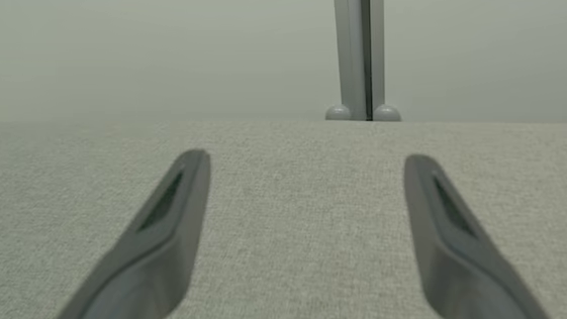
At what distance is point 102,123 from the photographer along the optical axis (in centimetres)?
48.6

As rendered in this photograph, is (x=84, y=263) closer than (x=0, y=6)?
Yes

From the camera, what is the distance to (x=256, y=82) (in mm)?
737

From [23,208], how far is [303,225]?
0.197 metres

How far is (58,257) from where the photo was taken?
0.968ft

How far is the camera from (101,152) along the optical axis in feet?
1.365

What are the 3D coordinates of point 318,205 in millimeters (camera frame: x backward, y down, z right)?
(-310, 28, 22)

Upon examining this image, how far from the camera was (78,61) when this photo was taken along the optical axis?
0.799 m

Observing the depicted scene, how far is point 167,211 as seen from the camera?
0.302ft

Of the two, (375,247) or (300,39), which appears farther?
(300,39)

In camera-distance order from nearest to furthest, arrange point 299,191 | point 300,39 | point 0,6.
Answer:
point 299,191 → point 300,39 → point 0,6

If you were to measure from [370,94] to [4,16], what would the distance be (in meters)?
0.586

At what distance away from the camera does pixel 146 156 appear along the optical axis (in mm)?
398

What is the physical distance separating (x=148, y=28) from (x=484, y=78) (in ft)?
1.593

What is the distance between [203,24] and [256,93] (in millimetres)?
124

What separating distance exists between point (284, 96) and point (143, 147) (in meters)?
0.350

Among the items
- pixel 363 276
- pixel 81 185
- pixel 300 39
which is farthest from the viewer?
pixel 300 39

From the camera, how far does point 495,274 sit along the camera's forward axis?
74mm

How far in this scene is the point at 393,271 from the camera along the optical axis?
0.830 ft

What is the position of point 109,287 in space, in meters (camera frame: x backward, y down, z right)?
(-0.075, 0.019, -0.025)

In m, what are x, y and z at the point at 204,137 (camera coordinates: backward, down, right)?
(-0.423, -0.019, -0.066)

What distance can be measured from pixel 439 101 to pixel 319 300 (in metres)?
0.502
